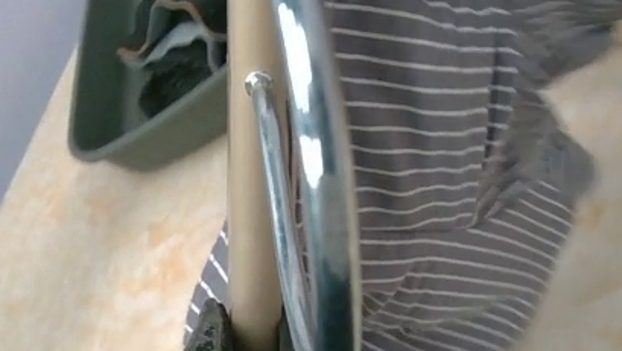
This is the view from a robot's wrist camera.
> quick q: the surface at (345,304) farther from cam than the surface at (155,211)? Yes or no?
no
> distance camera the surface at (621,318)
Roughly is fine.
roughly 31 centimetres
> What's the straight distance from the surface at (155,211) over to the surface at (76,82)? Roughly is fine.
roughly 17 centimetres
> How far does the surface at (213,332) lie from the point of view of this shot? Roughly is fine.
roughly 11 centimetres
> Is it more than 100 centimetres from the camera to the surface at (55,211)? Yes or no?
no
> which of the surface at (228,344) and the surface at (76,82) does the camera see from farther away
the surface at (76,82)
